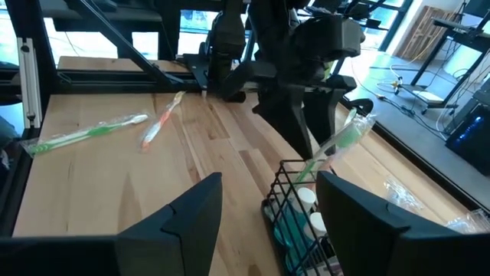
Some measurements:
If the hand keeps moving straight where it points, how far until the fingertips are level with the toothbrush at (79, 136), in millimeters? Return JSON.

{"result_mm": 284}

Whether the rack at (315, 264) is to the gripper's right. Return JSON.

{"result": true}

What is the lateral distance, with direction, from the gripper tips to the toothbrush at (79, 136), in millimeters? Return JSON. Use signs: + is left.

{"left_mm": 294}

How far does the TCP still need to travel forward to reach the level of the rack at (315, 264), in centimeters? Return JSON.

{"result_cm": 10.0}

